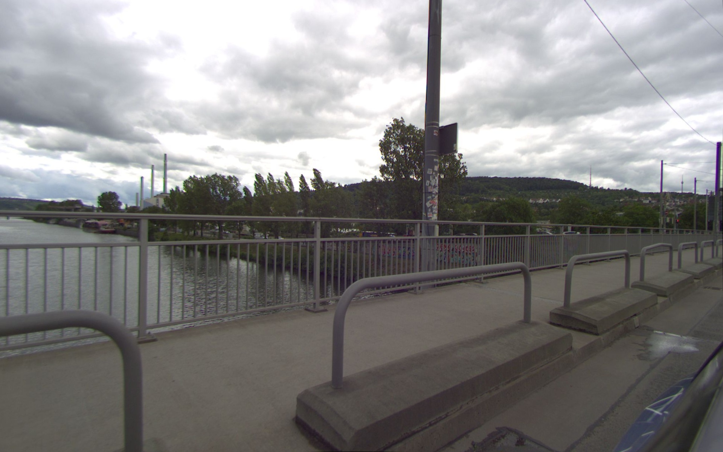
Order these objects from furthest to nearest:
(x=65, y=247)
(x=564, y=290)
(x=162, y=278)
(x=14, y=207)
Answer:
1. (x=564, y=290)
2. (x=162, y=278)
3. (x=65, y=247)
4. (x=14, y=207)

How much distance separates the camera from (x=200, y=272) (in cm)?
423

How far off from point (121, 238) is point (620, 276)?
35.1 ft

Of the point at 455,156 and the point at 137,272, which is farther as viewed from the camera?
the point at 455,156

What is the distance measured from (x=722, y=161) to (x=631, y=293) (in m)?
46.0

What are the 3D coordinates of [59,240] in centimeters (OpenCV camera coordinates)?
(-281, 18, 354)

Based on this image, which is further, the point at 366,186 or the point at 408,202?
the point at 366,186

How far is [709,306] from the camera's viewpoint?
23.1ft

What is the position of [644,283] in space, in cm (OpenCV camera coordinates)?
(597, 123, 777)

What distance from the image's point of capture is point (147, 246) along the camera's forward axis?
13.2 ft

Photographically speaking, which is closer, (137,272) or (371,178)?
(137,272)

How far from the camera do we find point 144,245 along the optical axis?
3.99 meters

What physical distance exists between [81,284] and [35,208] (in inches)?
31.1

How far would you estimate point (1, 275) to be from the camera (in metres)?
3.23

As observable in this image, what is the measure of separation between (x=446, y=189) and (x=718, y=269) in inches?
2053

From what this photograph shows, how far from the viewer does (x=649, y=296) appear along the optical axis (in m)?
6.35

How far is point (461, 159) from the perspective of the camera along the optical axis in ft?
209

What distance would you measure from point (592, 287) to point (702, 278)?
443 centimetres

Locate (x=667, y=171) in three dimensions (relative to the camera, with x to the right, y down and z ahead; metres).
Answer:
(45.68, -7.07, 54.94)

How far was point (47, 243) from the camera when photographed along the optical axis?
11.4 ft

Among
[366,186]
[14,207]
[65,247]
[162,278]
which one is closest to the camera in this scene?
[14,207]

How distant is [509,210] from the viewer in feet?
172

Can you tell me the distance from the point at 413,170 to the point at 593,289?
63106mm
